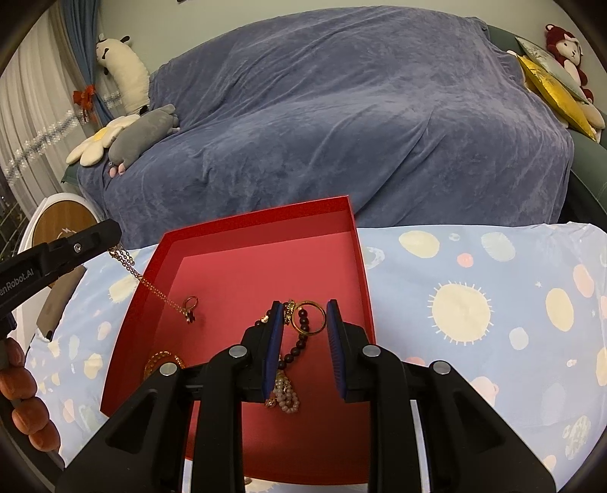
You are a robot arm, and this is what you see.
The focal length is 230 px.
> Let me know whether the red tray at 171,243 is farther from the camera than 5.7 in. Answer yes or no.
yes
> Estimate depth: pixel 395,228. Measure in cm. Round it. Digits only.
27
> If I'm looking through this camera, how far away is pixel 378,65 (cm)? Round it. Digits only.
71
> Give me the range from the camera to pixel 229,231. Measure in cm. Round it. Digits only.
27
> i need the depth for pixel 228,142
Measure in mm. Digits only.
663
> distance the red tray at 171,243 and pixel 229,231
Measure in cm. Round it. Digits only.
9
